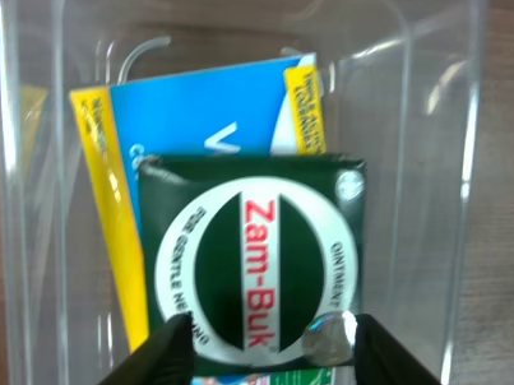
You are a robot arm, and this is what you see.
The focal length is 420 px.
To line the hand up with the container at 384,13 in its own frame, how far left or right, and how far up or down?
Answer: 2.2in to the right, then 2.3in up
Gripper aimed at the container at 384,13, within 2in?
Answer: no
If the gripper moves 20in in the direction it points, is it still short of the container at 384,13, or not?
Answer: no
